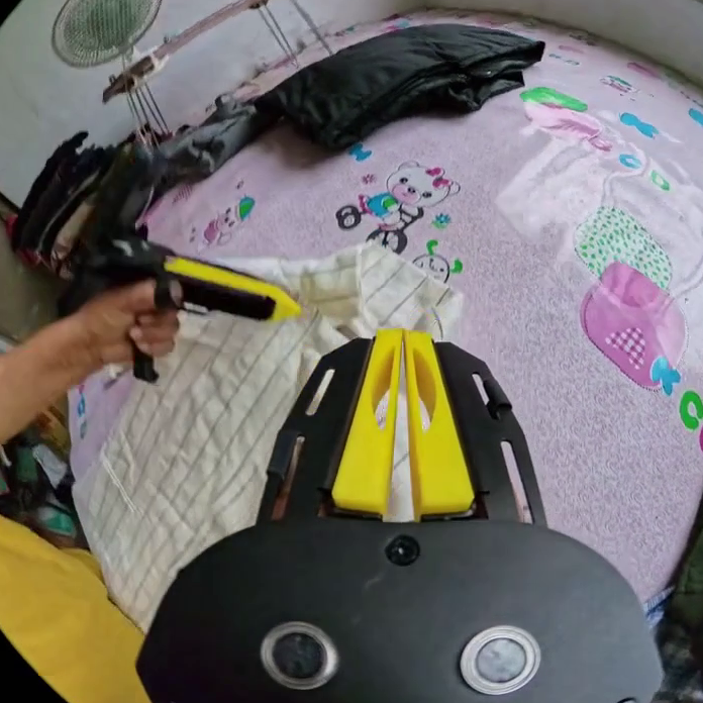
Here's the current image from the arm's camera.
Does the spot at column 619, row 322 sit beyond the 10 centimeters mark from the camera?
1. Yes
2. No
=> 1.
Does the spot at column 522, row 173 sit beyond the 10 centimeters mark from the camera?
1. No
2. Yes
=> 2.
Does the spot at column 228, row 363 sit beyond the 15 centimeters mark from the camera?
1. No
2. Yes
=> 2.
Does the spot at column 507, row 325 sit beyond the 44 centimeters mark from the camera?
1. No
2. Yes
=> 1.
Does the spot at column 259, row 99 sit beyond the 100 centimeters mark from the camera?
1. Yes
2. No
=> 2.
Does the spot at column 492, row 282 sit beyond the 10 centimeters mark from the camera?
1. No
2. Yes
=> 2.
